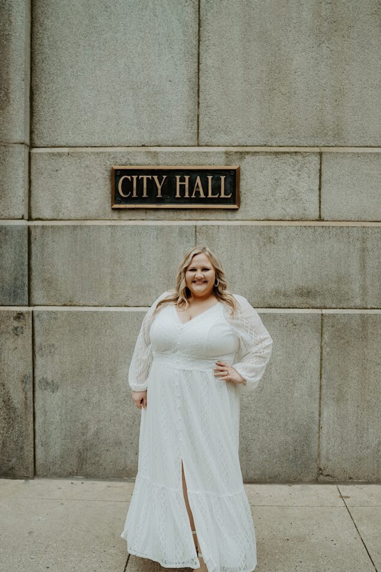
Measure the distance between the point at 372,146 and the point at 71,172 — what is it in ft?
9.21

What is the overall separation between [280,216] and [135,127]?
1.59m

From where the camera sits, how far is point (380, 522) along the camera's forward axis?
4.24m

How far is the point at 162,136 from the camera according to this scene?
5177mm

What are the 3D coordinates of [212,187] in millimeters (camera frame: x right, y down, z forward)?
(204, -907, 5115)

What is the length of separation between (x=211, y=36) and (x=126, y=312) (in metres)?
2.67

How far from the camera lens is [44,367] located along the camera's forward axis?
517cm

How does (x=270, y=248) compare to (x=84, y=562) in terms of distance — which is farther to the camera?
(x=270, y=248)

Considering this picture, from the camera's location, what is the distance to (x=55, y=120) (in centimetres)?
524

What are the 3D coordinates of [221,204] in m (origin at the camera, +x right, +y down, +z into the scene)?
(0.28, -0.75, 5.12)

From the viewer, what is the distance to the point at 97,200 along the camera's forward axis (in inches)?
204

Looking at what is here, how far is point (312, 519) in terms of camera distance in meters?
4.30

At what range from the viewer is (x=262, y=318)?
198 inches

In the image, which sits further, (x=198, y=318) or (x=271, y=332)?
(x=271, y=332)

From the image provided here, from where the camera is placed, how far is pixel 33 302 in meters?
5.21

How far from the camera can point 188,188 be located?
512 centimetres

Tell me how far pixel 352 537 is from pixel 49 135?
14.1 ft

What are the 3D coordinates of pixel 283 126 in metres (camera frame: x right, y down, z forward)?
(0.86, -1.48, 5.13)

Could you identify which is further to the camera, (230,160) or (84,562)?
(230,160)

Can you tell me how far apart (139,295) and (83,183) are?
1175 millimetres

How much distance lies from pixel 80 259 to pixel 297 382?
2.31m
